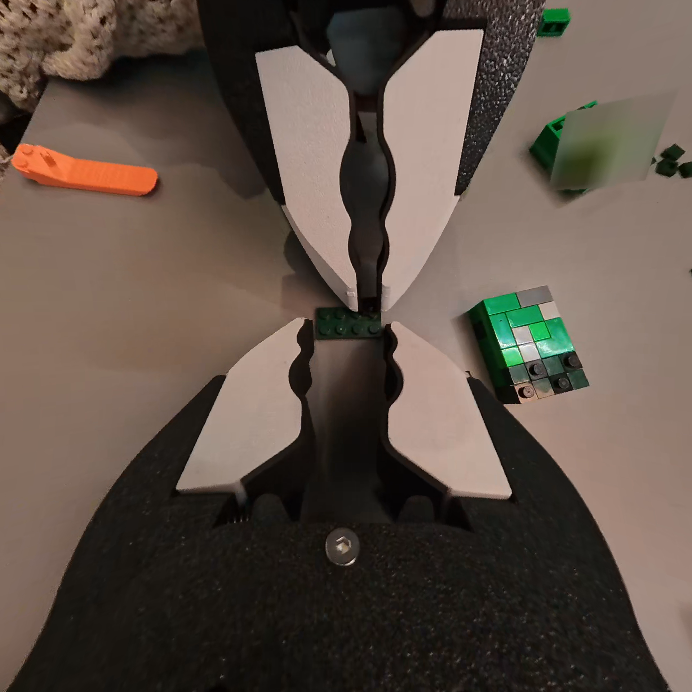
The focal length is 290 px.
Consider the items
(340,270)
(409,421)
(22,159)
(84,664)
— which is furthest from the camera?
(22,159)

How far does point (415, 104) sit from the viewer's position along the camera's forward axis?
88mm

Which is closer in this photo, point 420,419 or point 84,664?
point 84,664

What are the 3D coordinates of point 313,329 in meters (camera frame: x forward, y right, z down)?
(0.145, -0.016, -0.008)

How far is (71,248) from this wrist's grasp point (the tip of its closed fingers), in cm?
15.3

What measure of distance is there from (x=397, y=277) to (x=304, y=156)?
5.4 centimetres

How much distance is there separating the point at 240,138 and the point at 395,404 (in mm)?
180

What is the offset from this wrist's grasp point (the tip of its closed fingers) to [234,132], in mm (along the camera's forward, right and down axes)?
(28, -66, -117)

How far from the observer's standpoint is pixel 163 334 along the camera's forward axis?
0.479 feet

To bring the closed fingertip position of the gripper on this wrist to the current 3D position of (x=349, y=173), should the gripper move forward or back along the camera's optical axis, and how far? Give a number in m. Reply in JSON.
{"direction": "forward", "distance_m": 0.023}

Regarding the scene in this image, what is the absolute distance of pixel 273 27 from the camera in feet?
0.27

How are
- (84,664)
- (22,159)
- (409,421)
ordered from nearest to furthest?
1. (84,664)
2. (409,421)
3. (22,159)

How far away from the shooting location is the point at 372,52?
0.10 m

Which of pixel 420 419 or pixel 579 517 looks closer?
pixel 579 517

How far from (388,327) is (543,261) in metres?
0.10

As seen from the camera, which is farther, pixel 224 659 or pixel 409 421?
pixel 409 421

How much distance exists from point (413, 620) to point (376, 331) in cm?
11.1

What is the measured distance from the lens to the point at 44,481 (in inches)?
5.15

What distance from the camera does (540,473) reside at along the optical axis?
0.07 meters

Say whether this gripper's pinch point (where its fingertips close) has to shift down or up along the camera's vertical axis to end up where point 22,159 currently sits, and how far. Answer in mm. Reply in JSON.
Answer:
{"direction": "up", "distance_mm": 88}

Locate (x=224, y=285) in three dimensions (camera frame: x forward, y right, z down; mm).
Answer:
(152, -64, -32)

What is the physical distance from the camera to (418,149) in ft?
0.31

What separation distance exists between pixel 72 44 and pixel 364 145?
0.541ft

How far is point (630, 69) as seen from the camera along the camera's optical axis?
0.18 m

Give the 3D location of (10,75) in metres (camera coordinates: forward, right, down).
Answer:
(0.168, -0.194, -0.156)

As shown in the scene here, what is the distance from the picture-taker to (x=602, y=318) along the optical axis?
0.15 metres

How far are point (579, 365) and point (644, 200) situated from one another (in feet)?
0.39
